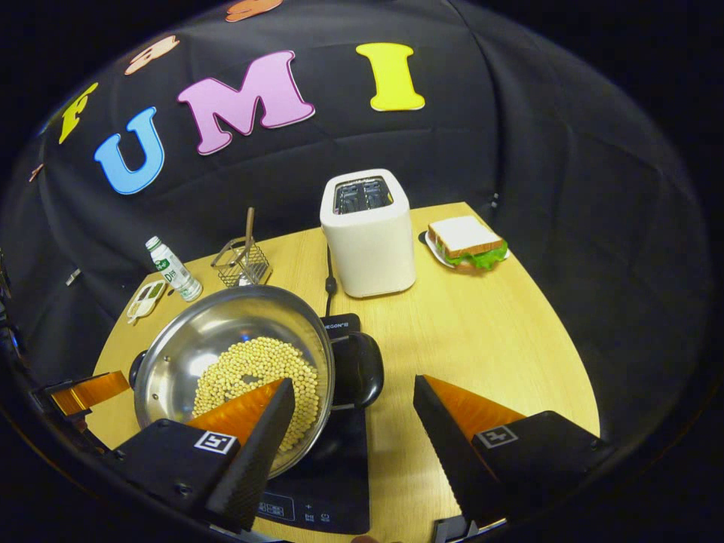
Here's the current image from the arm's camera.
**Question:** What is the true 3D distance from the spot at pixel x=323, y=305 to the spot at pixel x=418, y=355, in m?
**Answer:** 0.189

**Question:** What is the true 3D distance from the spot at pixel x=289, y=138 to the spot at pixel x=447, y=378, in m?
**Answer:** 0.711

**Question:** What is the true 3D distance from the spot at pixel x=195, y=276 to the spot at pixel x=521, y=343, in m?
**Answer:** 0.786

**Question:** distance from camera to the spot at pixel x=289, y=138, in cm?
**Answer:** 55.6

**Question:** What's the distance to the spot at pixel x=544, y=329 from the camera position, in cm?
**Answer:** 26.5

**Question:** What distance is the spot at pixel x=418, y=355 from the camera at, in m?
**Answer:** 0.295

